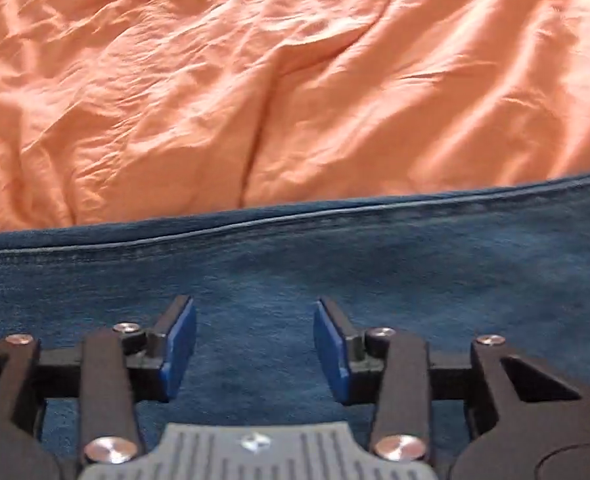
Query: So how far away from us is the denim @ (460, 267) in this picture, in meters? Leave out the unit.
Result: 0.222
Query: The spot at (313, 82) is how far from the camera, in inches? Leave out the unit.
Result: 12.3
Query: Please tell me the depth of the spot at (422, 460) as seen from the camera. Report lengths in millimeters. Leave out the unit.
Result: 59
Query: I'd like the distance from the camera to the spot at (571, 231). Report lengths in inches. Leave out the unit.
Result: 8.5
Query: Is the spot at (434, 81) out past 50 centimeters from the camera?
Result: No
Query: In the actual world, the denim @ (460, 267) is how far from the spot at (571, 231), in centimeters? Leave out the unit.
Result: 6.1
